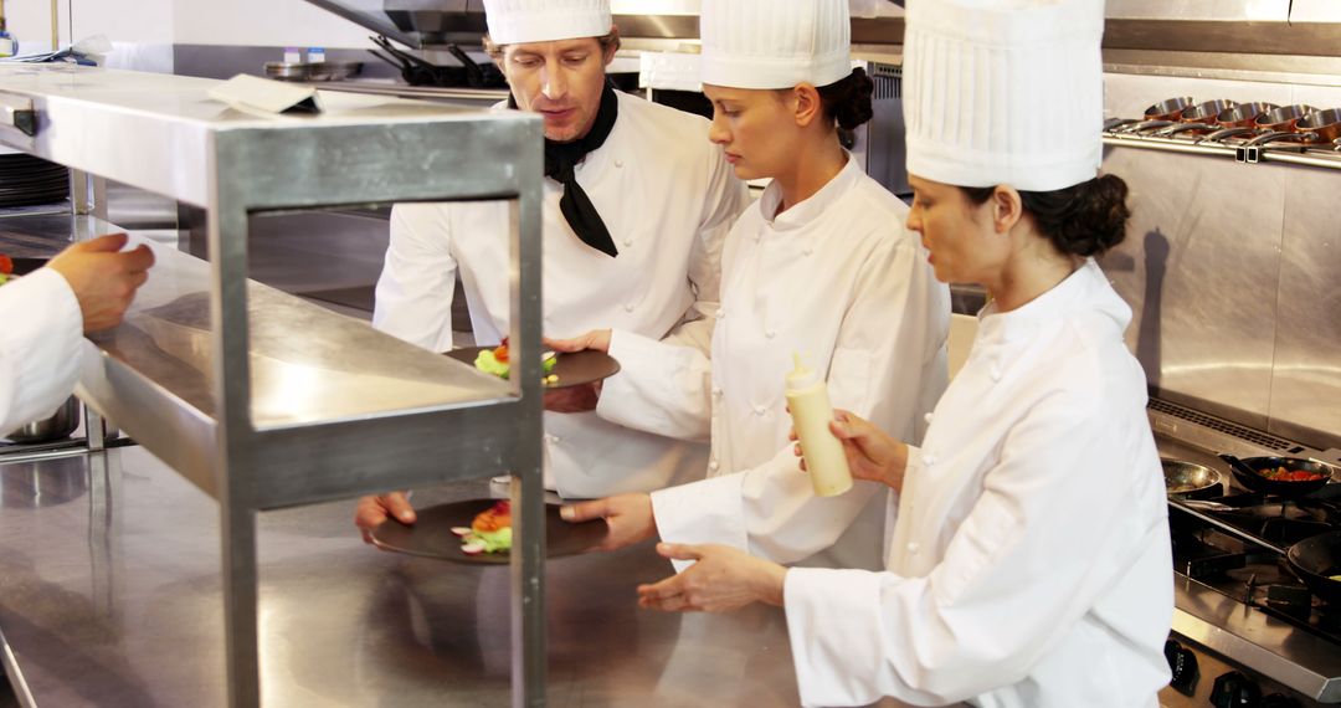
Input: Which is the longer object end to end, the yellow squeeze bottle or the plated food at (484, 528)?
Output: the plated food
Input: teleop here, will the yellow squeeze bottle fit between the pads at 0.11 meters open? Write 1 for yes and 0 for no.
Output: 1
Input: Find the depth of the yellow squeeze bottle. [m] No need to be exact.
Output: about 2.7 meters
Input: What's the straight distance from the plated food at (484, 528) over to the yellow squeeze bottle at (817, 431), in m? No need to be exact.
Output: about 0.4 meters
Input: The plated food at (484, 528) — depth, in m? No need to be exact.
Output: about 2.7 meters
